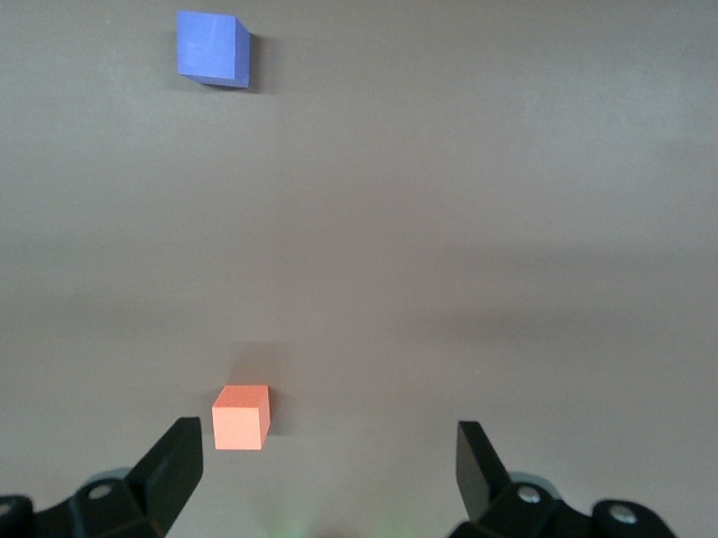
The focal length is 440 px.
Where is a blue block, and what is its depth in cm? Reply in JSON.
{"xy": [213, 42], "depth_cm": 44.2}
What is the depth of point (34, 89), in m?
0.507
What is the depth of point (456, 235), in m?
0.559
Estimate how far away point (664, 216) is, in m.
0.556
